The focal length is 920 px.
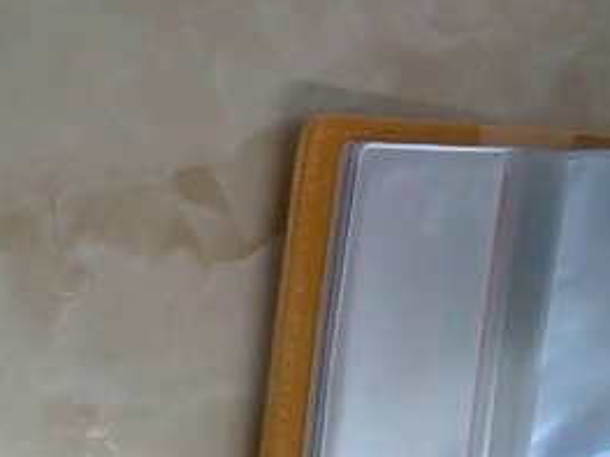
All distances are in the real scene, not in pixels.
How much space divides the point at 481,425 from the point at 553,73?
3.72 inches

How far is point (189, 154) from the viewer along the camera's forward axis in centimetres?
17.4

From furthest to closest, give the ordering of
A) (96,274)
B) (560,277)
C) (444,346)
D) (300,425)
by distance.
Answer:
1. (560,277)
2. (444,346)
3. (300,425)
4. (96,274)

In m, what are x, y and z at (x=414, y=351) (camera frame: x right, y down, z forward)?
(0.025, 0.028, 0.211)

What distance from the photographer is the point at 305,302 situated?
0.191 meters

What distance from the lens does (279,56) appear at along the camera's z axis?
0.599 feet

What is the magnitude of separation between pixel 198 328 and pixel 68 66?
0.058m

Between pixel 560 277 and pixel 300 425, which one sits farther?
pixel 560 277

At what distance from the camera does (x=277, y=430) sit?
7.60 inches

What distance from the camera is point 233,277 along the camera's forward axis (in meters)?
0.186

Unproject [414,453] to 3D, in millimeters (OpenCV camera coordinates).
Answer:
(26, 52, 218)

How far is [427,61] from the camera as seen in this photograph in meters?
0.210

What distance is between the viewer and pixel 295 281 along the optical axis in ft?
0.619

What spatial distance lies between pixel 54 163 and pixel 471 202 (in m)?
0.100

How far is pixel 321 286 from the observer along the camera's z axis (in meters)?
0.192

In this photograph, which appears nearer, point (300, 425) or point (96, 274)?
point (96, 274)

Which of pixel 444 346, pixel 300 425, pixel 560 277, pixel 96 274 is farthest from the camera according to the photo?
pixel 560 277

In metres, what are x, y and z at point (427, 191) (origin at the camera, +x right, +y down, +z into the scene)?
(0.028, -0.009, 0.204)

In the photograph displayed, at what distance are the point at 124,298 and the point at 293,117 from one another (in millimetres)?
50

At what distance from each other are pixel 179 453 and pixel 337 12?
3.73 inches

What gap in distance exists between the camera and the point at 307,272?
190mm

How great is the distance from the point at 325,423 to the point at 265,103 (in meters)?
0.068
